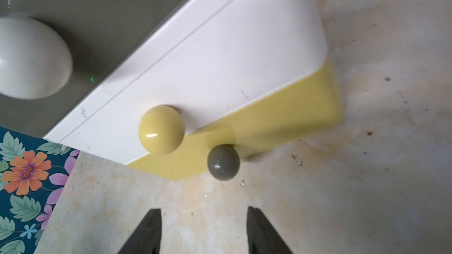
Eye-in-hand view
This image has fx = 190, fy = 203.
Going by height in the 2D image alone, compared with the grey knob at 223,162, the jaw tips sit lower.
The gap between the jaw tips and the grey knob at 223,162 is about 6.4cm.
